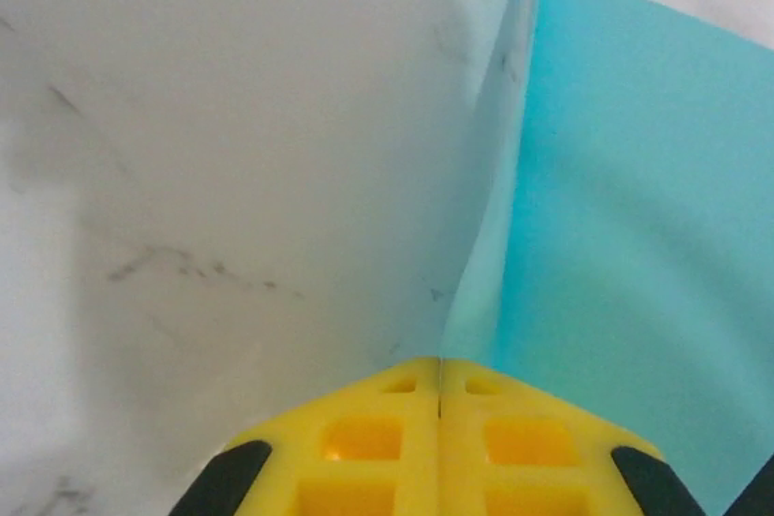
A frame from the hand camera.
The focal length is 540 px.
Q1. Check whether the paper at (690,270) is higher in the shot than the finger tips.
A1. yes

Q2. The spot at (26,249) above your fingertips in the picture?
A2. yes

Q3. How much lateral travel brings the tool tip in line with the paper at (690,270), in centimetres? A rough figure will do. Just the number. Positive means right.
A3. +5

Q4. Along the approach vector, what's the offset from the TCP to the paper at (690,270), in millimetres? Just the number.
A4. 12

